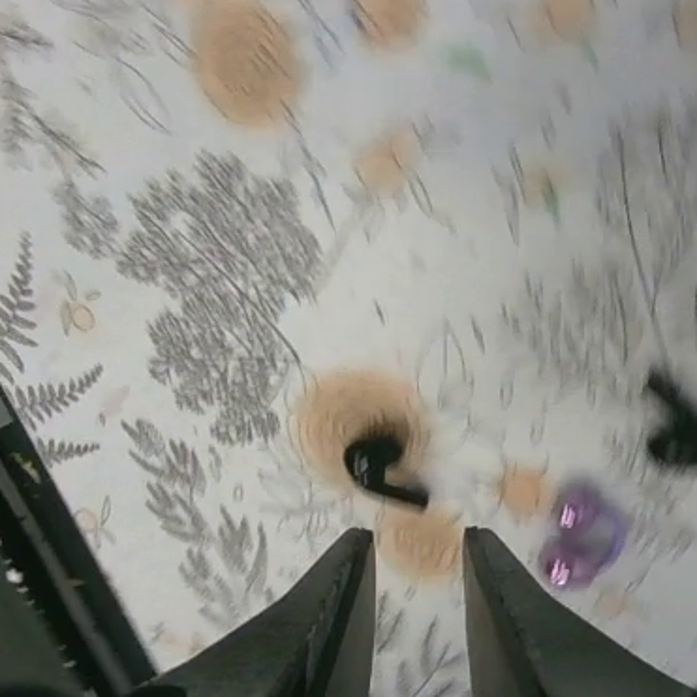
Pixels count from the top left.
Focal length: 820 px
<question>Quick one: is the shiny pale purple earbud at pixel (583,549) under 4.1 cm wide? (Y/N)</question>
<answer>Y.</answer>
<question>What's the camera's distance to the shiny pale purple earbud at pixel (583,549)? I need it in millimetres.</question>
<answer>About 256 mm.</answer>
